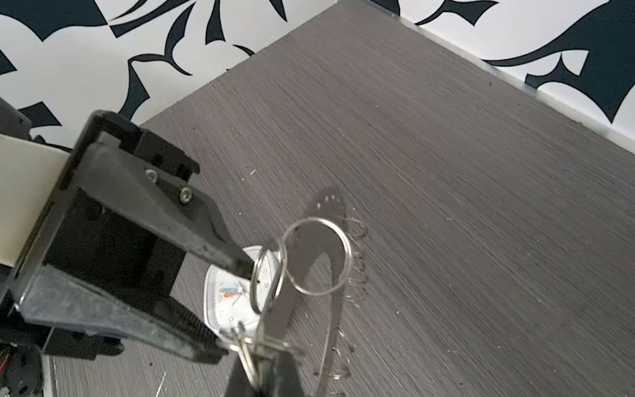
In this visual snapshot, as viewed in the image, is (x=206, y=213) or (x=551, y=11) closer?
(x=206, y=213)

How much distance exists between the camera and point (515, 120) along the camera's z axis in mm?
576

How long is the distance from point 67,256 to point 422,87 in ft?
1.89

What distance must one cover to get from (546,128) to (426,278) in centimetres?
25.7

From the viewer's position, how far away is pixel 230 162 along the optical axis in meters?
0.62

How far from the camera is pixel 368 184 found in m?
0.56

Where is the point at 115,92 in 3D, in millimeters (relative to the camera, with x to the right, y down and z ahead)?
(-390, -189, 717)

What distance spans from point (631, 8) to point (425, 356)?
41.5 cm

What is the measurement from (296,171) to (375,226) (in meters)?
0.14

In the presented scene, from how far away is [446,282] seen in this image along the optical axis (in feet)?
1.55

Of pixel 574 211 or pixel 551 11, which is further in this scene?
pixel 551 11

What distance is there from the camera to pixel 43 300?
0.473 ft

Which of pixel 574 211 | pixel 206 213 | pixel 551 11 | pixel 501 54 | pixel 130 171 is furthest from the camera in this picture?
pixel 501 54

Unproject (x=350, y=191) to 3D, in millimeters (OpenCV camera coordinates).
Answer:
(39, -11, 555)

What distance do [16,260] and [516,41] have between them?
2.141 feet

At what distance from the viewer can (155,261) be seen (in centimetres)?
19.1

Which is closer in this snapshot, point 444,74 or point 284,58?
point 444,74

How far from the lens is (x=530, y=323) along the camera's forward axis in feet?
1.45

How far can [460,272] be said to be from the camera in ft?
1.57

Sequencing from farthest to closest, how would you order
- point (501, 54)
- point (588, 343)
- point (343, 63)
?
point (343, 63), point (501, 54), point (588, 343)

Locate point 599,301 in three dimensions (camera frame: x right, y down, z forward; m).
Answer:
(0.266, 0.088, 0.445)

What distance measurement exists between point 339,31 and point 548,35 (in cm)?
34.4

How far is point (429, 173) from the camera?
55.3cm
